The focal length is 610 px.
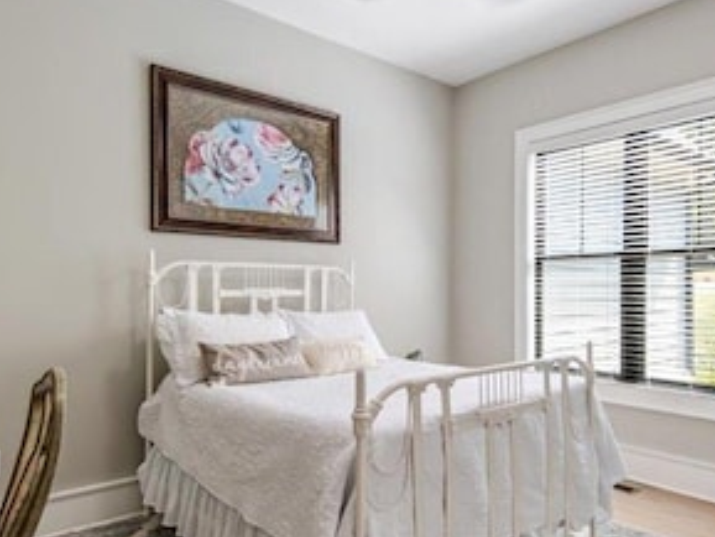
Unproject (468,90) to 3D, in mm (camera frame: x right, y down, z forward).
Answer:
(922, -1398, 4789)

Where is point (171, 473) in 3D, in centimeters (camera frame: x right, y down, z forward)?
(-84, 97, 294)

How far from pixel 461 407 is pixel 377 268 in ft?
7.83

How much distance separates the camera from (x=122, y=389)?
10.8ft

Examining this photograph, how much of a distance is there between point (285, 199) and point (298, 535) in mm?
2436

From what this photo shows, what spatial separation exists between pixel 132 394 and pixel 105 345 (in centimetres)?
29

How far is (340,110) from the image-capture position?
13.8 ft

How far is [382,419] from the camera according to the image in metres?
1.87

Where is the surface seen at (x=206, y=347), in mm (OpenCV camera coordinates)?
(-664, 374, 2895)

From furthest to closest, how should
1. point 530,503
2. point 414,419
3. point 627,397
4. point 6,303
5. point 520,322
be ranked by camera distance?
point 520,322, point 627,397, point 6,303, point 530,503, point 414,419

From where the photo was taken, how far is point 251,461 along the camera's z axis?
2138 millimetres

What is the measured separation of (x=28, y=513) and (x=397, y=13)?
3207mm

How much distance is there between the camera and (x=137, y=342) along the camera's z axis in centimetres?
336

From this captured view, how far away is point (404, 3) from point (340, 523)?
9.65ft

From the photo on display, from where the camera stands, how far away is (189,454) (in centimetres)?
263

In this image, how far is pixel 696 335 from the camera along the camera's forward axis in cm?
327

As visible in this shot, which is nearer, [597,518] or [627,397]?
[597,518]

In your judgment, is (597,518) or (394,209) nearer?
(597,518)

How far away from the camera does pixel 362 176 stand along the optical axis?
431 cm

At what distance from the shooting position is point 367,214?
4331 millimetres

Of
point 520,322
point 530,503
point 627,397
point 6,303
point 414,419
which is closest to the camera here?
point 414,419

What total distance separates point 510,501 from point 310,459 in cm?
77
